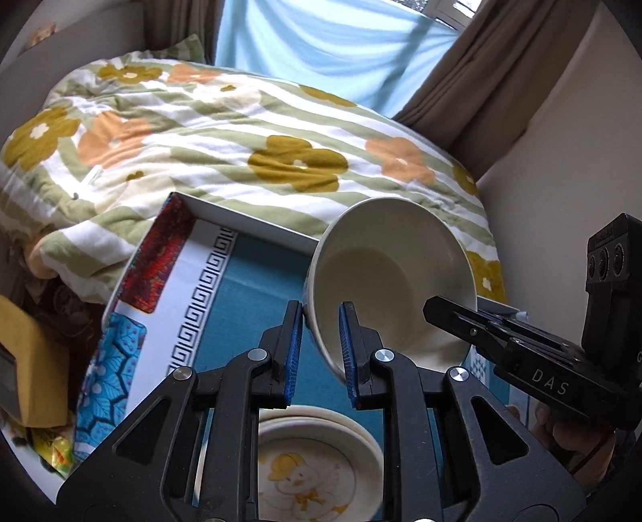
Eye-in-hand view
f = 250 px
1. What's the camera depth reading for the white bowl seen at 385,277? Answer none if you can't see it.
about 16.7 centimetres
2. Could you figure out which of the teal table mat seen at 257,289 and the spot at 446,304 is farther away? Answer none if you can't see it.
the teal table mat seen at 257,289
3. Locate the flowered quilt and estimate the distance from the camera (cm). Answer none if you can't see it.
241,141, 63.3 centimetres
